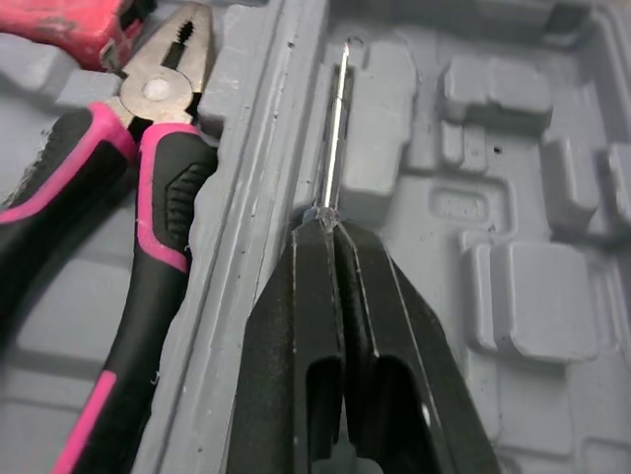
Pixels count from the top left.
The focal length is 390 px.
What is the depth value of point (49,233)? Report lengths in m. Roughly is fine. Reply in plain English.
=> Point (49,233) sits about 0.10 m away.
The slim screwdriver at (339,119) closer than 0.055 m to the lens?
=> no
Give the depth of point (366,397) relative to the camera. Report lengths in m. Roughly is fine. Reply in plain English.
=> Close to 0.06 m.
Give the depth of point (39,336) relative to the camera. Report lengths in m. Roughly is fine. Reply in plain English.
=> Its depth is about 0.10 m.
